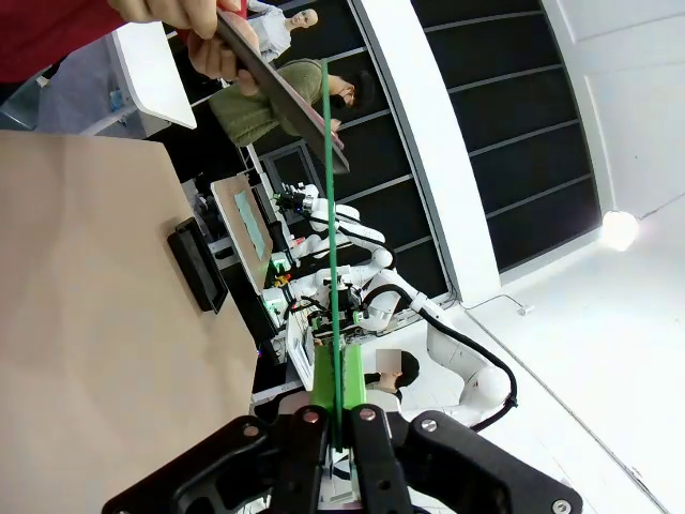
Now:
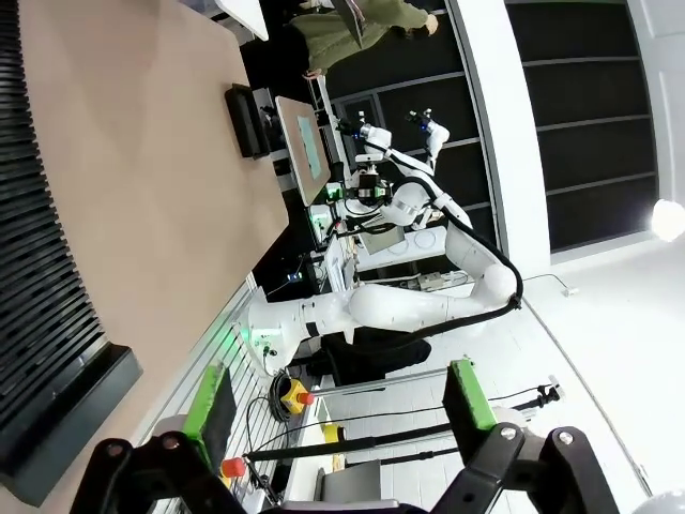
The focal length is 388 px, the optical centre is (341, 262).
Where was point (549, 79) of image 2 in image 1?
[476, 102]
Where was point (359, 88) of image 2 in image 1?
[286, 142]
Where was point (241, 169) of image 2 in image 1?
[203, 329]
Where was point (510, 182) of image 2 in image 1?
[449, 212]
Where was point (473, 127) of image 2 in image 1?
[404, 163]
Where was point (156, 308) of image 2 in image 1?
out of view
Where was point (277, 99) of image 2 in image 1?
[212, 186]
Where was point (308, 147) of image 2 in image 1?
[249, 224]
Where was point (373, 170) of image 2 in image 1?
[342, 284]
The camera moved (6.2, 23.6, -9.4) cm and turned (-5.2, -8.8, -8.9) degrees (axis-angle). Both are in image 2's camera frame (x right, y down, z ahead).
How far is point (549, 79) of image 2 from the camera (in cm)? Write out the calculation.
Same point in image 1: (476, 102)
Lens distortion: too large to triangulate
Estimated depth: about 411.3 cm
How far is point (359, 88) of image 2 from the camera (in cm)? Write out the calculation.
Same point in image 1: (286, 142)
Lens distortion: too large to triangulate
Estimated depth: about 439.5 cm
